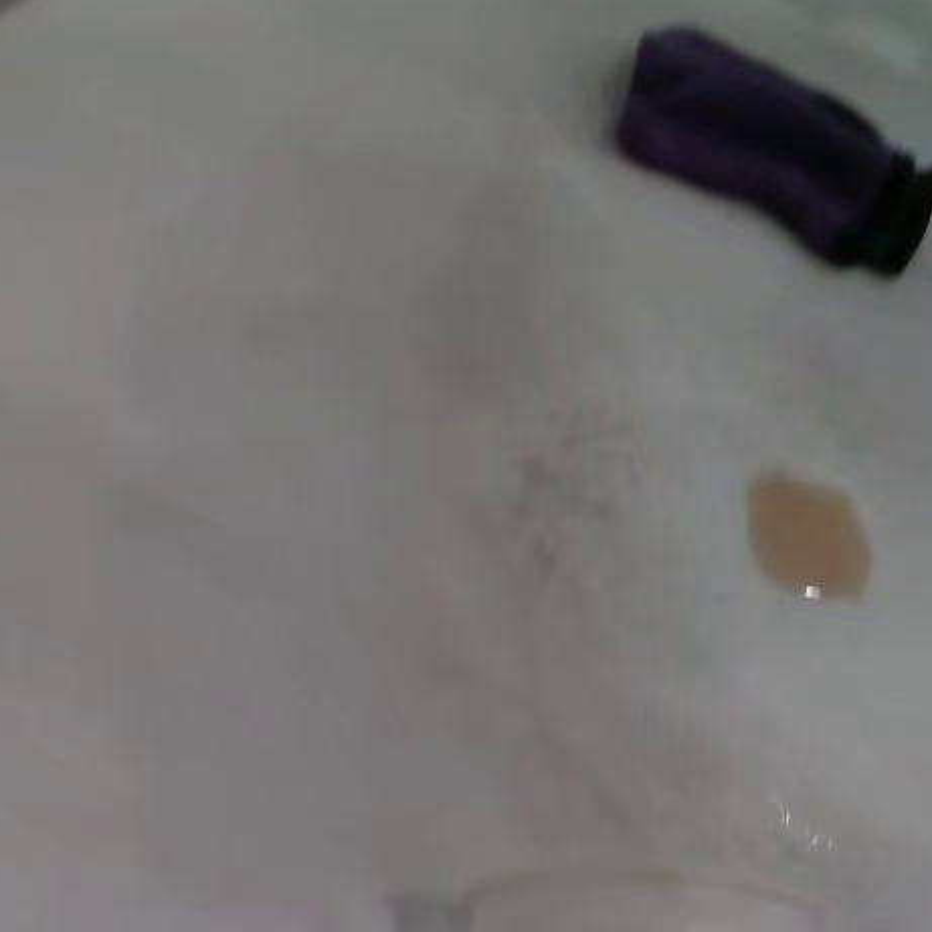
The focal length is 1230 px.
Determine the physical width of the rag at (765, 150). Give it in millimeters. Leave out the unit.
50

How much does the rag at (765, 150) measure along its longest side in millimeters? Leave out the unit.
125

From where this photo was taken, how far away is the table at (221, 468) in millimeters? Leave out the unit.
351

